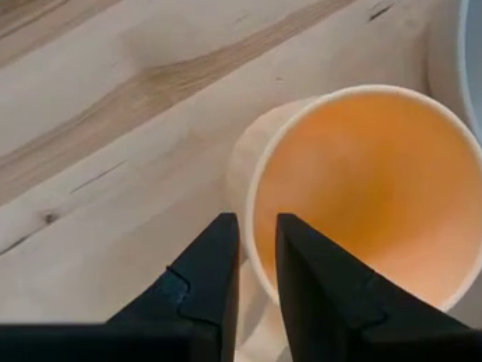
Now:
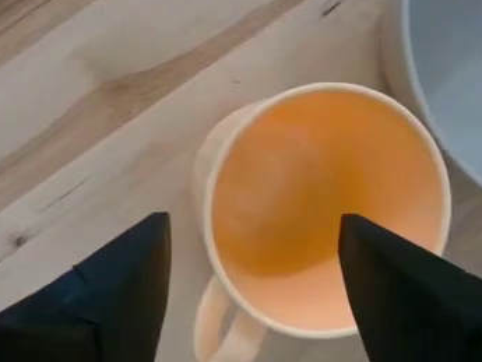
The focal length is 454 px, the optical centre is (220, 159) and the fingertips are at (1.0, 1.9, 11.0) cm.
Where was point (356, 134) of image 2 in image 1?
[400, 140]
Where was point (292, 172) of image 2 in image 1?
[328, 173]
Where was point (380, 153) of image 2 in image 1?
[424, 159]
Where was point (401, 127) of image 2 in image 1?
[451, 135]
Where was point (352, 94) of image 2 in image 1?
[404, 98]
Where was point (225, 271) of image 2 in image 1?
[262, 267]
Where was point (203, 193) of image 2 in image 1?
[247, 187]
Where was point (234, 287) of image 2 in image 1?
[268, 282]
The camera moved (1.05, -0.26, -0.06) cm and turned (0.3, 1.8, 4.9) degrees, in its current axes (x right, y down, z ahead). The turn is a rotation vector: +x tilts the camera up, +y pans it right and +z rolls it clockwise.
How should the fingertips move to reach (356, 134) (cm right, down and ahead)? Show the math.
Match in image 1: (400, 140)
Lens distortion: small
Corrected for the turn = (400, 140) rotated by (-0.3, -1.8, -4.9) degrees = (382, 128)
Disparity in x = 382 − 356 = 26 px
Pixels from centre = 382 − 220 = 162 px
Depth = (focal length × move right − pixels from centre × move ahead) ÷ disparity = (454 × 1.05 − 162 × (-0.06)) ÷ 26 = (476.7 − (-9.72)) ÷ 26 = 486.42 ÷ 26 = 18.7 cm
Right of the camera = (x − centre x) × depth ÷ focal length = (356 − 220) × 18.7 ÷ 454 = 5.6 cm
Down from the camera = (y − centre y) × depth ÷ focal length = (134 − 159) × 18.7 ÷ 454 = -1.0 cm
From the fingertips = (right, down, depth) − fingertips = (5.6, -1.0, 18.7) − (1.0, 1.9, 11.0) = (4.6, -2.9, 7.7) cm
Between the fingers? no
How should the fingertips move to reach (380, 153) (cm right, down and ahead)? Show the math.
Match in image 1: (424, 159)
Lens distortion: small
Corrected for the turn = (424, 159) rotated by (-0.3, -1.8, -4.9) degrees = (406, 145)
Disparity in x = 406 − 380 = 26 px
Pixels from centre = 406 − 220 = 186 px
Depth = (focal length × move right − pixels from centre × move ahead) ÷ disparity = (454 × 1.05 − 186 × (-0.06)) ÷ 26 = (476.7 − (-11.16)) ÷ 26 = 487.86 ÷ 26 = 18.8 cm
Right of the camera = (x − centre x) × depth ÷ focal length = (380 − 220) × 18.8 ÷ 454 = 6.6 cm
Down from the camera = (y − centre y) × depth ÷ focal length = (153 − 159) × 18.8 ÷ 454 = -0.2 cm
From the fingertips = (right, down, depth) − fingertips = (6.6, -0.2, 18.8) − (1.0, 1.9, 11.0) = (5.6, -2.1, 7.8) cm
Between the fingers? no
